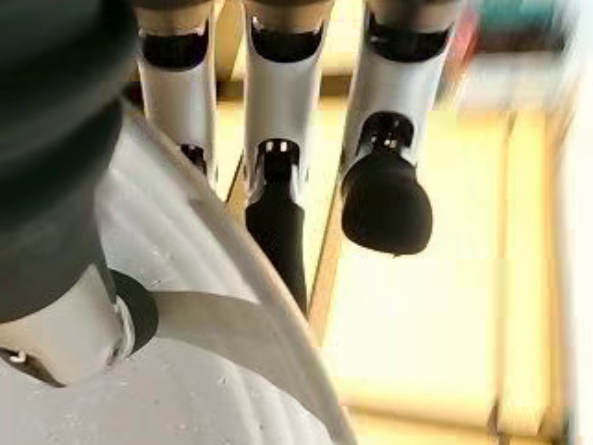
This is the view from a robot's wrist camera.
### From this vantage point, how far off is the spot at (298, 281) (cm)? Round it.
approximately 13 cm

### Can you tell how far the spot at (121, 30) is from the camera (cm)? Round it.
approximately 6 cm

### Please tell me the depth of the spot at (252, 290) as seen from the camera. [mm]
approximately 94 mm

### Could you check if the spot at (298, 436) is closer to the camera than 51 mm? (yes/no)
no

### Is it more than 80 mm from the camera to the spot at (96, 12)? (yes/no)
no

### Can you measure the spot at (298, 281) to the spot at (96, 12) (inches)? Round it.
approximately 3 in

